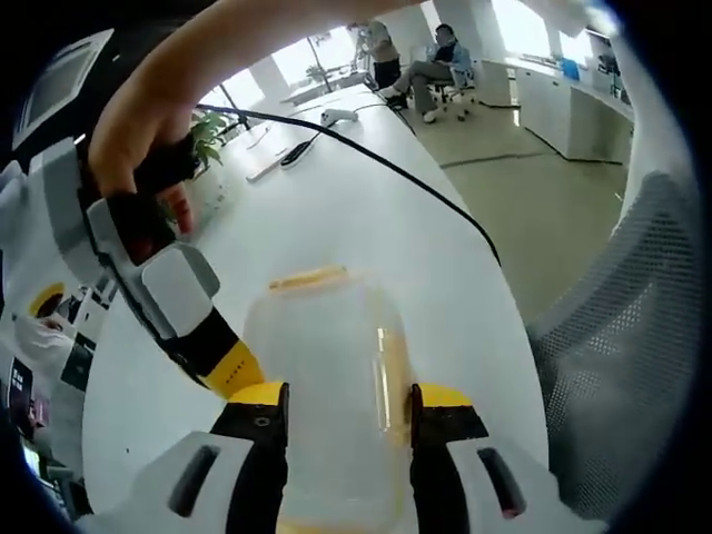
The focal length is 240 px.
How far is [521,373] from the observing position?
13.9 centimetres

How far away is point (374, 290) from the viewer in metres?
0.231

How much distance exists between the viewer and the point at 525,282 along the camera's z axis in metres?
0.927

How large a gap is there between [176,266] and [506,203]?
164.6 cm

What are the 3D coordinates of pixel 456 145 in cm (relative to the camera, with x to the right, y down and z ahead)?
(96.8, -120.7, 177.3)

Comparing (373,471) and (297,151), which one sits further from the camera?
(297,151)

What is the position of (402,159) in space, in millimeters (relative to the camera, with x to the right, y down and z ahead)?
(87, -202, 368)

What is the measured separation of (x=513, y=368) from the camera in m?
0.144

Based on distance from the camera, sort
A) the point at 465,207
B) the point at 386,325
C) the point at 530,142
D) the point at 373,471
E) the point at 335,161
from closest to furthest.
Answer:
the point at 373,471, the point at 386,325, the point at 465,207, the point at 335,161, the point at 530,142

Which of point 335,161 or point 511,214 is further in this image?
point 511,214

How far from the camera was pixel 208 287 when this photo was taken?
9.2 centimetres

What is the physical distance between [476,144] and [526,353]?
89.41 inches

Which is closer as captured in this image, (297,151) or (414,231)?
(414,231)

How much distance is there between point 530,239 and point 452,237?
1210mm

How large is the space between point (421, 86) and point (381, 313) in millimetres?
2776

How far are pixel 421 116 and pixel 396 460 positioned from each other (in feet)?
10.723

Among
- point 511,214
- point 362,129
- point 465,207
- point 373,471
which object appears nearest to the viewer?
point 373,471

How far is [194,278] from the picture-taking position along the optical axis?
0.076 meters

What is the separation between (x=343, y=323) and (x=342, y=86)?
12.121 ft

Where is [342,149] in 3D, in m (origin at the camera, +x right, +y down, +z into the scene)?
(-0.022, -0.282, 0.473)

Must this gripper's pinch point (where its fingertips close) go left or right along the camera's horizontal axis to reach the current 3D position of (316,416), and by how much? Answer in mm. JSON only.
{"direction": "left", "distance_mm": 26}

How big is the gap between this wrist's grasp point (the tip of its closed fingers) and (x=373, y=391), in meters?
0.060

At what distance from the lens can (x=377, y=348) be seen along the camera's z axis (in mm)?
189

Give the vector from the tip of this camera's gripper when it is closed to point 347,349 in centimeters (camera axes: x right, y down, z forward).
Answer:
(-0.1, 1.3, 7.0)

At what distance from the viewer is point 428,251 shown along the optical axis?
0.237 metres

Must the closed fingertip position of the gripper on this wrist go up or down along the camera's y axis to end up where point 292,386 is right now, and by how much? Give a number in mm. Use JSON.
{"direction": "down", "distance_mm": 47}

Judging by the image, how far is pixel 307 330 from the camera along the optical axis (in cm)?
22.5
